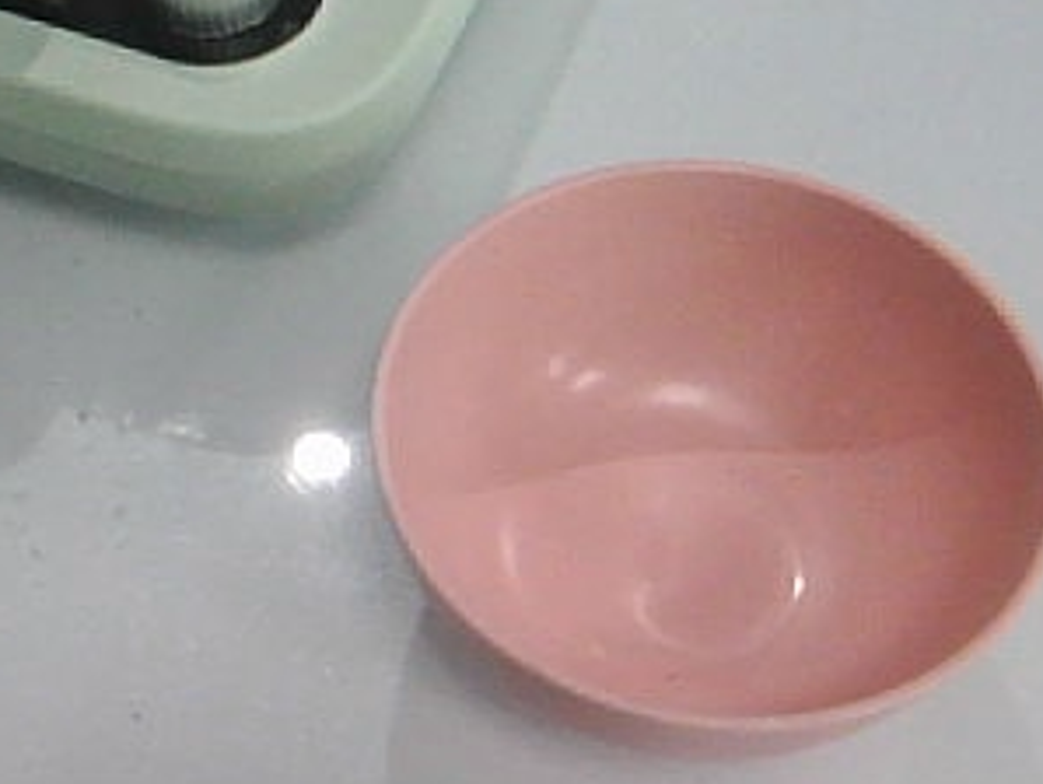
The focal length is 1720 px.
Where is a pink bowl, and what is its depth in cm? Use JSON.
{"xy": [726, 460], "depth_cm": 38.5}
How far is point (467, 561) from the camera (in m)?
0.36
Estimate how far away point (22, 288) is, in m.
0.42
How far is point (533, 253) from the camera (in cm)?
37.0
